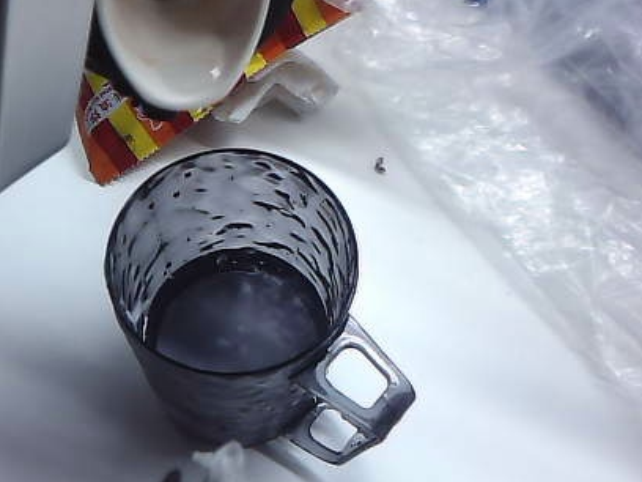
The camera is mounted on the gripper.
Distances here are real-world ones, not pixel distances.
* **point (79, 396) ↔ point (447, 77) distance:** 23.0 centimeters
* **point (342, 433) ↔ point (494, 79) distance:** 19.1 centimeters
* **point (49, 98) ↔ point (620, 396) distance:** 26.0 centimeters
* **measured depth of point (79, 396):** 28.4 centimeters
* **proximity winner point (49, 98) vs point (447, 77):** Point (49, 98)
